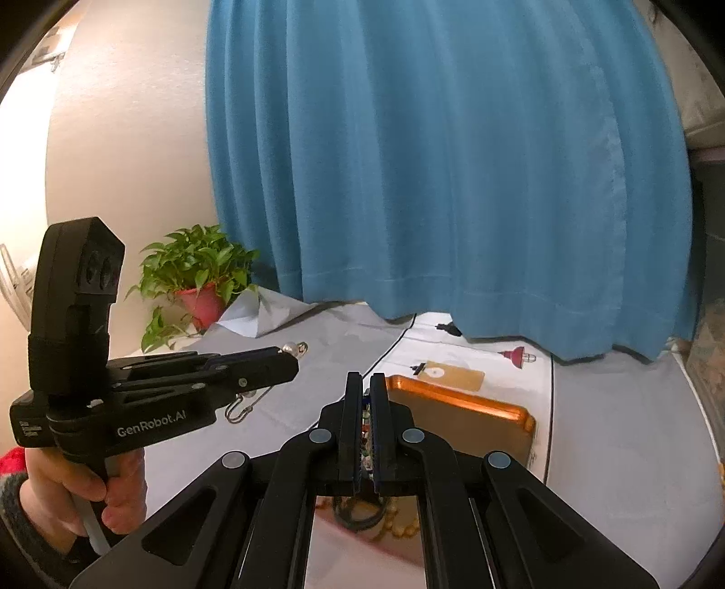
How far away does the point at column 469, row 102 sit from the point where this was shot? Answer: 35.1 centimeters
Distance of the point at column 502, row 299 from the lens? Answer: 46.6 centimeters
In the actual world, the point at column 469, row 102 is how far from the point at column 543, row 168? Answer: 16.5 centimeters
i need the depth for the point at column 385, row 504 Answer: 23.0 centimeters
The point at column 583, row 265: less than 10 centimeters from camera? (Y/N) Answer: N
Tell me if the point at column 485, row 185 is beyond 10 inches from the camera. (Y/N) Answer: Y
